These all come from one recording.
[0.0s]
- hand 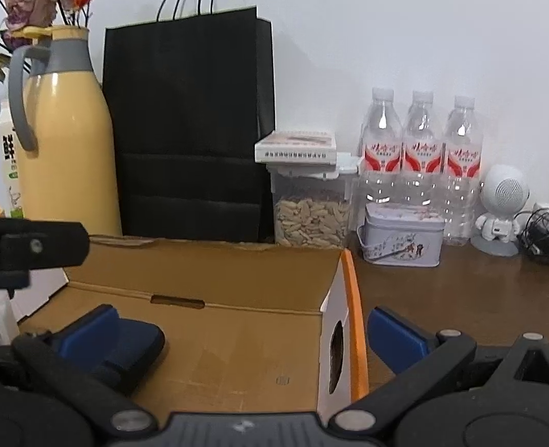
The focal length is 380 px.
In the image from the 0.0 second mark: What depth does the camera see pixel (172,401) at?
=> 24.6 cm
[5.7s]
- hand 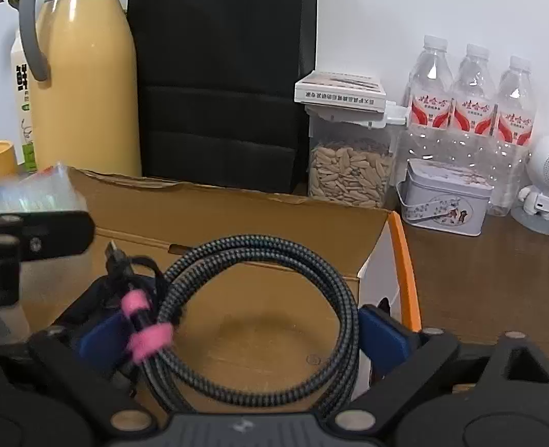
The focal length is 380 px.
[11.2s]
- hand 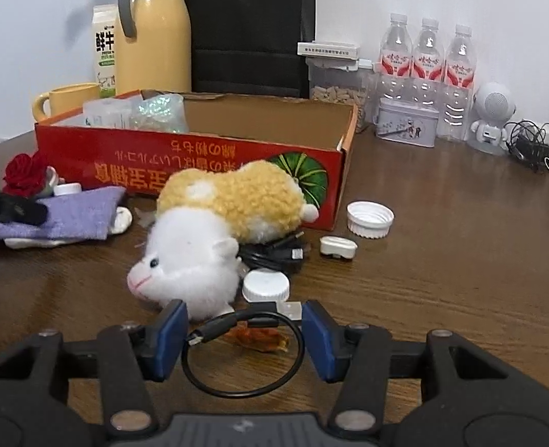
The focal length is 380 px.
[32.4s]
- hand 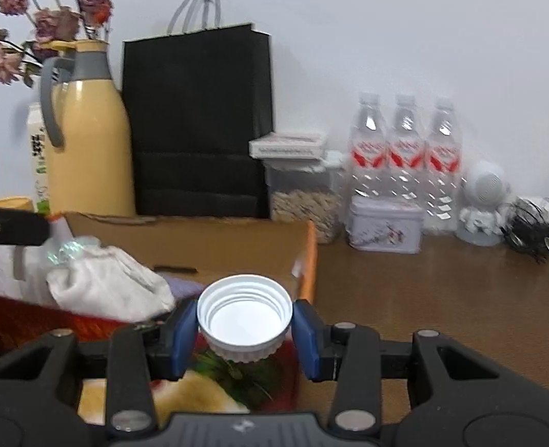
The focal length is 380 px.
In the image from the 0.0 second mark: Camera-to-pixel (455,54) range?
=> 50.1 cm
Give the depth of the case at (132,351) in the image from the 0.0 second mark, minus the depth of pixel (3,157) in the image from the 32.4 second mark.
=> -58.0 cm
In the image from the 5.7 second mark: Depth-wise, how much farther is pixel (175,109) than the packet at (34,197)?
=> 34.4 cm
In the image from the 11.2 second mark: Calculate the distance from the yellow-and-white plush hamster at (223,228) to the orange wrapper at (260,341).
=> 7.1 cm
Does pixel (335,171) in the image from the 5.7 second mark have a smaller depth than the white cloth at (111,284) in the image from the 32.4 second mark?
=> no
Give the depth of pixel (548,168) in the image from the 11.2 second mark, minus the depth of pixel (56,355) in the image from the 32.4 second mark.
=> 49.1 cm
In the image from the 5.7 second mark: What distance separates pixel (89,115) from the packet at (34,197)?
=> 28.2 cm
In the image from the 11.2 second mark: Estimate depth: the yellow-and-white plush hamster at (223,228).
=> 22.7 cm
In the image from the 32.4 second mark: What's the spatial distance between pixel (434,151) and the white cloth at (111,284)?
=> 49.6 cm
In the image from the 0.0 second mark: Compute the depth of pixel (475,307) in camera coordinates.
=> 37.2 cm
